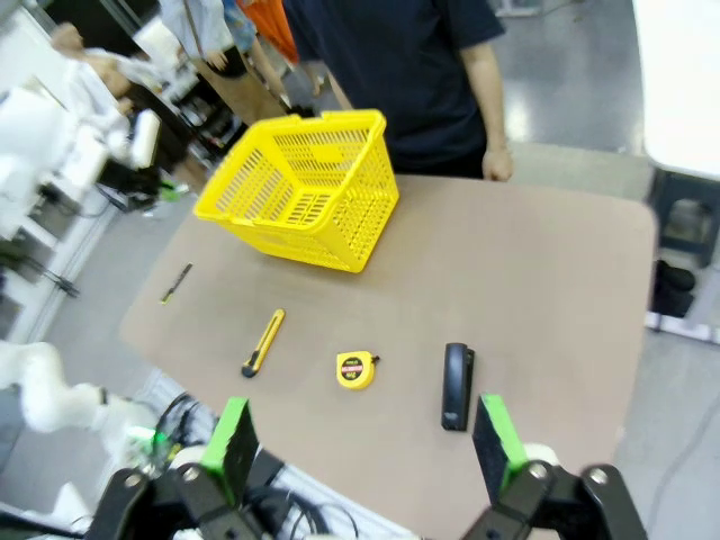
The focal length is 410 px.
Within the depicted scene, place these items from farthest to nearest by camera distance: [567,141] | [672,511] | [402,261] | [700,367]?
1. [567,141]
2. [700,367]
3. [672,511]
4. [402,261]

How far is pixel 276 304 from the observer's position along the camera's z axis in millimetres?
802

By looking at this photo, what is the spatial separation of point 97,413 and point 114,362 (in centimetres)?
185.2

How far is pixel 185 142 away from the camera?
2190 millimetres

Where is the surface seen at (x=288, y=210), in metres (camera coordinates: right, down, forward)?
(-0.165, -0.160, 0.919)

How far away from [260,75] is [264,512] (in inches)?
101.06

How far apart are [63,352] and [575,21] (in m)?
4.83

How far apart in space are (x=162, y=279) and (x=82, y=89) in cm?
149.9

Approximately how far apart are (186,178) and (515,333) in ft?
7.77

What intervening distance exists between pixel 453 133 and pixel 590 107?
1563mm

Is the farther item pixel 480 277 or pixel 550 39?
pixel 550 39

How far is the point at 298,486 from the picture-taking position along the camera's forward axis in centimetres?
72.8

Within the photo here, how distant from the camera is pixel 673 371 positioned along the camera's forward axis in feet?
3.65

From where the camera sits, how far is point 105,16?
282.4cm

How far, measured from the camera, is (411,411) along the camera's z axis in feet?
1.88

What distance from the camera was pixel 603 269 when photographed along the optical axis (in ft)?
1.79

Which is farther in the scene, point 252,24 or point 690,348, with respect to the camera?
point 252,24

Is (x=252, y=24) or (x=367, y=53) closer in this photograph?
(x=367, y=53)

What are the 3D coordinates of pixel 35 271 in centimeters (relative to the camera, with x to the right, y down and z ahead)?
(-301.0, -8.5, 293.7)

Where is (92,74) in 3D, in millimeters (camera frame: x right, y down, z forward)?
(-1429, -1099, 1650)

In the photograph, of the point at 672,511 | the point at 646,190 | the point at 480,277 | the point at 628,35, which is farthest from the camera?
the point at 628,35

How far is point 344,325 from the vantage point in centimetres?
70.4

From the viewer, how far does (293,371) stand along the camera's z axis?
700mm
